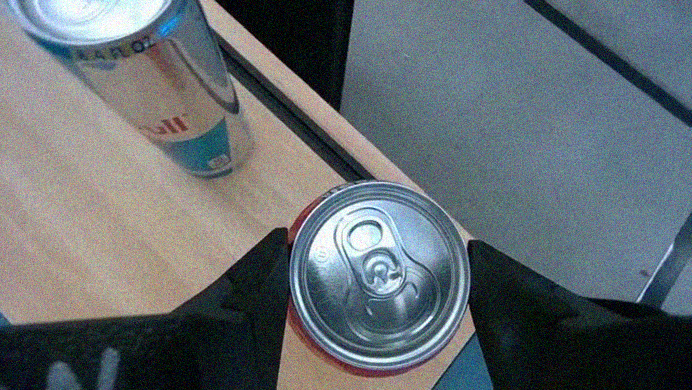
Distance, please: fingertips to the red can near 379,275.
1.7 centimeters
